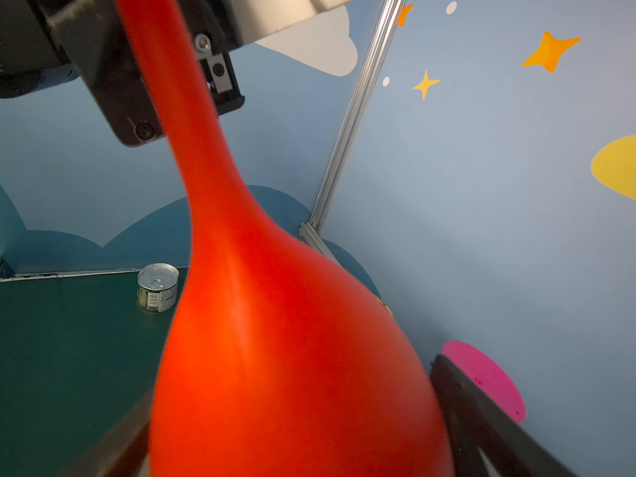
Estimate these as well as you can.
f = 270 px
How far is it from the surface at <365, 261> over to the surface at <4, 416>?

0.675 m.

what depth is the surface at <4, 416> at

0.358 m.

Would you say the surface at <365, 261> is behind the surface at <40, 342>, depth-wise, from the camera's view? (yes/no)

Yes.

